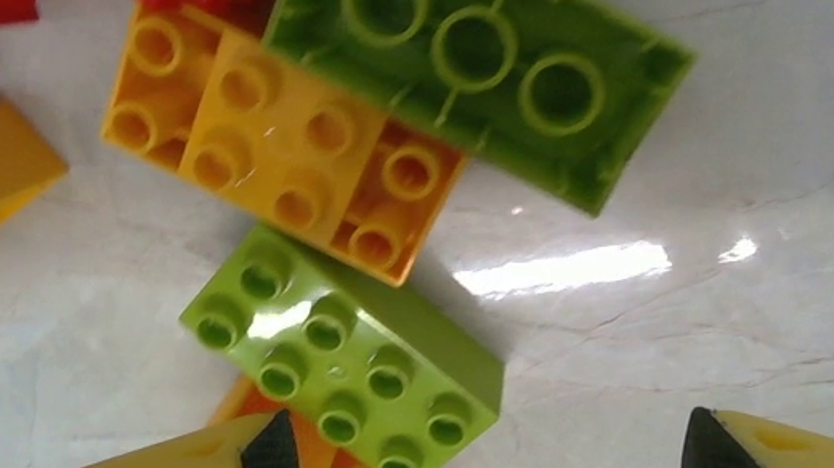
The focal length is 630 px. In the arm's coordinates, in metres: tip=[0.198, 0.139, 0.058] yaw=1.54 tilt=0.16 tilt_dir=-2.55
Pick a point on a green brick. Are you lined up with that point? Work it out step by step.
Green brick: pixel (406, 8)
Going straight down, the gripper lands at: (507, 289)
Gap right in the image ≈ -0.015 m
Gap up in the image ≈ 0.061 m
Image right, in the arm's axes = (cos(yaw), sin(yaw)) = (cos(1.54), sin(1.54)) = (0.031, 1.000)
Image up, in the arm's axes = (-sin(yaw), cos(yaw)) = (-1.000, 0.031)
Move = gap right * image right + gap up * image up = -0.015 * (0.031, 1.000) + 0.061 * (-1.000, 0.031) = (-0.061, -0.013) m
Goal = tip + move = (0.198, 0.139) + (-0.061, -0.013) = (0.137, 0.126) m
Length of the move = sqrt((-0.061)^2 + (-0.013)^2) = 0.062 m
Lined up (within 0.02 m)? 0.062 >= 0.02, so no
